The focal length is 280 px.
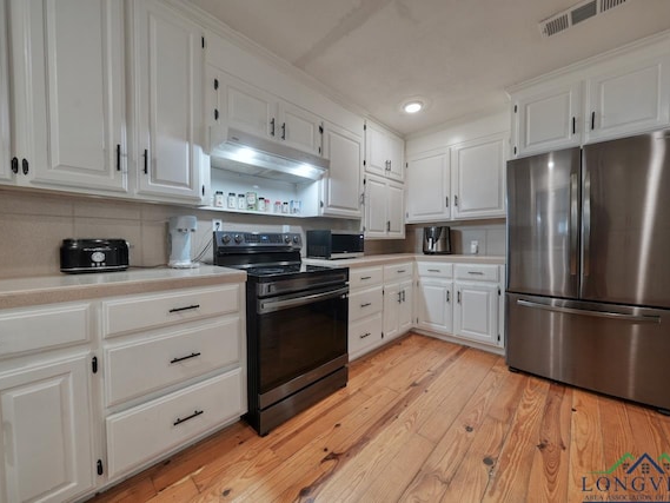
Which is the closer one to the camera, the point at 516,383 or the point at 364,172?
the point at 516,383

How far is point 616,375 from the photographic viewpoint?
186 cm

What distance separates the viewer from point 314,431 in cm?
159

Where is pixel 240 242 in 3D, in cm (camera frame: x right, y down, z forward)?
(-68, -7, 202)

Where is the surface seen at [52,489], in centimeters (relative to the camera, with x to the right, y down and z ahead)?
(-104, 88, 102)

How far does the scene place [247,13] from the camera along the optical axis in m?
1.64

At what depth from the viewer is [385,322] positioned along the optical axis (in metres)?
2.66

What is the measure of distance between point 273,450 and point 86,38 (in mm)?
2195

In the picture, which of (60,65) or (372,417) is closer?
(60,65)

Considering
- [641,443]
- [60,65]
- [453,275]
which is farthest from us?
[453,275]

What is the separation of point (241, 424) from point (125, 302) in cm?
100

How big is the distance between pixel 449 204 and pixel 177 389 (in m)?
2.90

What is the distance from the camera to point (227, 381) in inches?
59.0

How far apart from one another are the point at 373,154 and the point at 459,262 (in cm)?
141

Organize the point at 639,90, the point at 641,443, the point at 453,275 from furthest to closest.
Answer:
the point at 453,275 → the point at 639,90 → the point at 641,443

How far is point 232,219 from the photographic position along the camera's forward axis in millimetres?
2153

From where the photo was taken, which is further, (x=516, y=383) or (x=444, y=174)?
(x=444, y=174)

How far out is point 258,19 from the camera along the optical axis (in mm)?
1679

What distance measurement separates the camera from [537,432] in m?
1.57

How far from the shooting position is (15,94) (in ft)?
3.75

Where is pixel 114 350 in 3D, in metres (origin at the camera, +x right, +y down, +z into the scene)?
(-0.90, 0.41, 1.14)

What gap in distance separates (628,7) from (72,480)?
3.54 m

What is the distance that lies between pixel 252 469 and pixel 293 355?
0.58 metres
